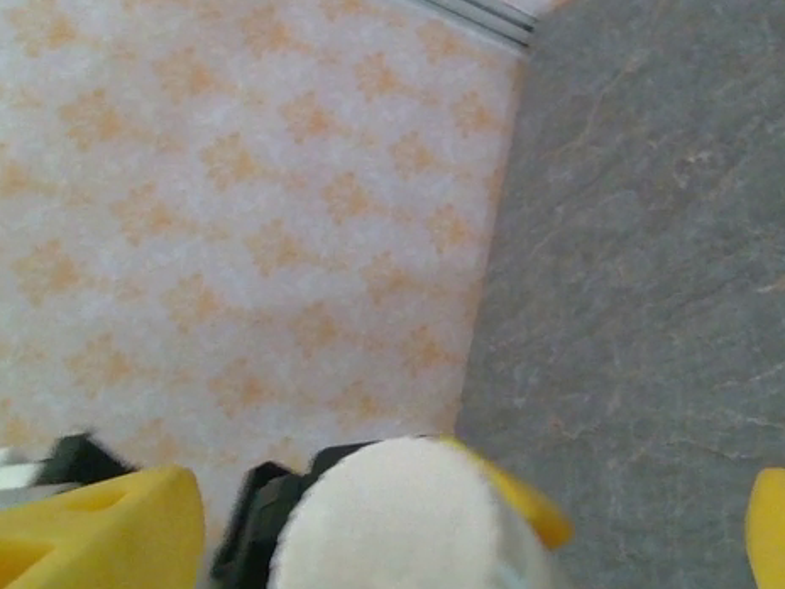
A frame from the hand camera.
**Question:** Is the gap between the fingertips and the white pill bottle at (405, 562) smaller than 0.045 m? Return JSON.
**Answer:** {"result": true}

